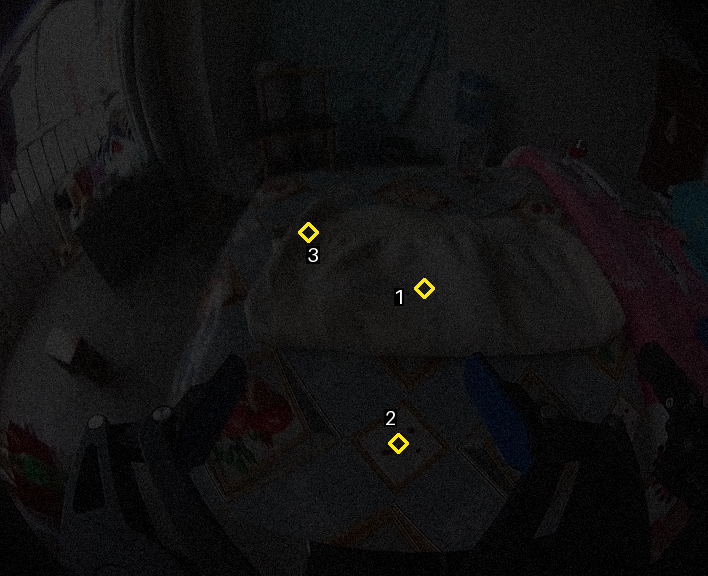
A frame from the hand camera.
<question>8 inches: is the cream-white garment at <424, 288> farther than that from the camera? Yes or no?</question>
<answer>yes</answer>
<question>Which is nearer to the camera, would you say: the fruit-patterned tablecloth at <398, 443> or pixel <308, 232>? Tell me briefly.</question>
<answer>The nearer one is the fruit-patterned tablecloth at <398, 443>.</answer>
